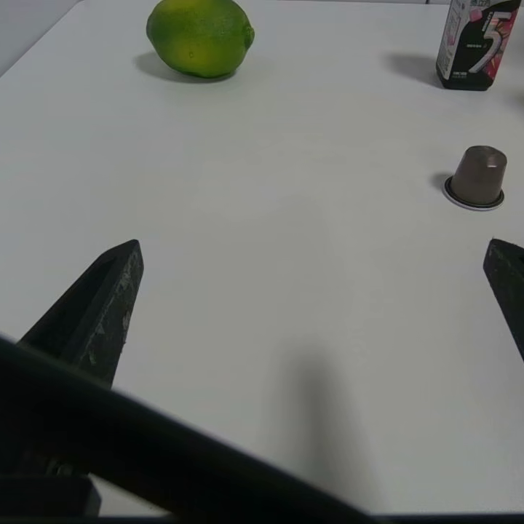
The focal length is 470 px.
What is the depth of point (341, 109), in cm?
42.6
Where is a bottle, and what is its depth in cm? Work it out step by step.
Pixel: (478, 24)
Edge pixels: (443, 34), (504, 49)
Size in pixels = sqrt((504 - 443)**2 + (49 - 34)**2) = 63 px
Actual size ~ 5.6 cm
Distance = focal length * actual size / size in pixels = 470 * 5.6 / 63 = 41.8 cm
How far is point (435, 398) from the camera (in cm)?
22.7
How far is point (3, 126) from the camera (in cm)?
40.4
